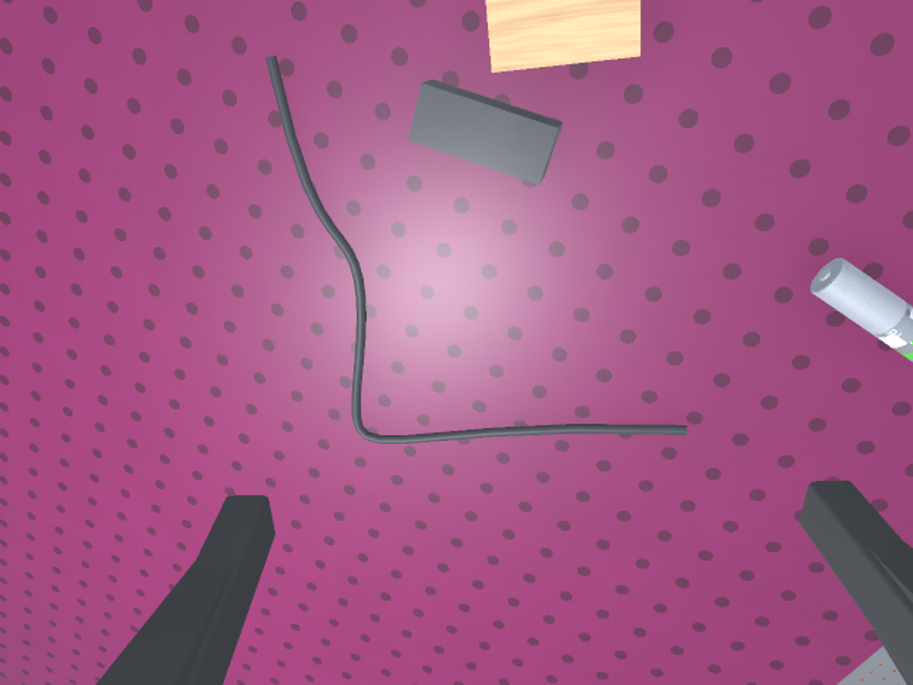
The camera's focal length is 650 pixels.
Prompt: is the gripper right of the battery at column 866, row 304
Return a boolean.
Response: false

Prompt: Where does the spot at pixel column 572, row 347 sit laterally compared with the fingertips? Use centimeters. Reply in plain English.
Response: The left-right offset of the spot at pixel column 572, row 347 with respect to the end effector is 5.9 centimeters to the right.

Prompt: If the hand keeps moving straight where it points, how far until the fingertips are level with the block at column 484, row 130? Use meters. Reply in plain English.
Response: The approach-axis offset between the TCP and the block at column 484, row 130 is 0.264 meters.

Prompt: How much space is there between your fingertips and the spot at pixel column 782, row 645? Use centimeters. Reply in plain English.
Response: From the end effector fingertips to the spot at pixel column 782, row 645 it is 44.7 centimeters.

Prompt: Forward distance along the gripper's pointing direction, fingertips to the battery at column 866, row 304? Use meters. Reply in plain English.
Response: The axial distance from the jaws to the battery at column 866, row 304 is 0.217 meters.

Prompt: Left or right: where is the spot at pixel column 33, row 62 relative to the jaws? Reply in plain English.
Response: Aligning the TCP with the spot at pixel column 33, row 62 requires a shift to the left.

